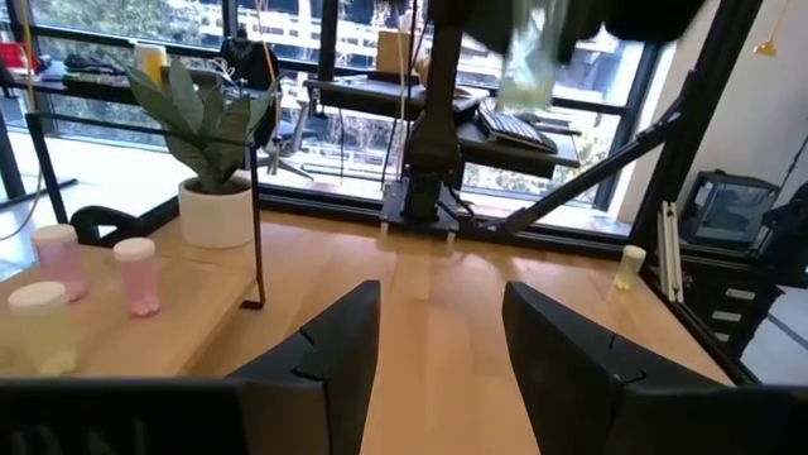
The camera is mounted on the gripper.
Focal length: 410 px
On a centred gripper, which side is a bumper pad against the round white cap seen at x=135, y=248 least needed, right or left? Right
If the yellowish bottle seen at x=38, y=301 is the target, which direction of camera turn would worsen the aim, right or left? Right
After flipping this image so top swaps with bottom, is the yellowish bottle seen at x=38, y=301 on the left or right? Left
